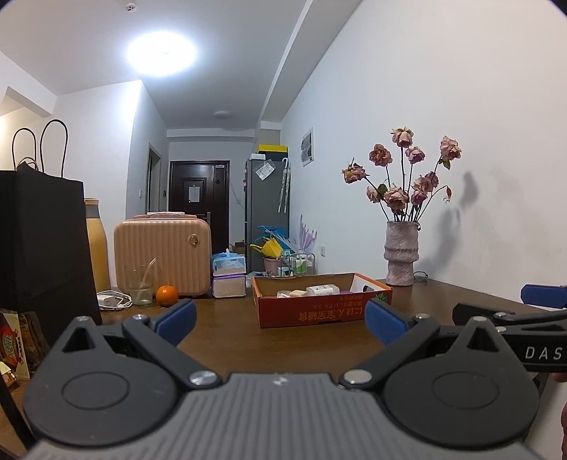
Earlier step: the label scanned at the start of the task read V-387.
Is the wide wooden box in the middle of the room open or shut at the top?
The wooden box is open at the top.
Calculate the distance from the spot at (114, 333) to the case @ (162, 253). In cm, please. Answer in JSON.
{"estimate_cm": 70.0}
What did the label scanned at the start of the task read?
The label read V-387.
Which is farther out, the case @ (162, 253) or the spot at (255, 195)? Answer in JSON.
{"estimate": "spot at (255, 195)"}
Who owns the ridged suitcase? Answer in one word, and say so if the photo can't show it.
Unknown
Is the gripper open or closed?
The gripper is open, with its jaws spread apart.
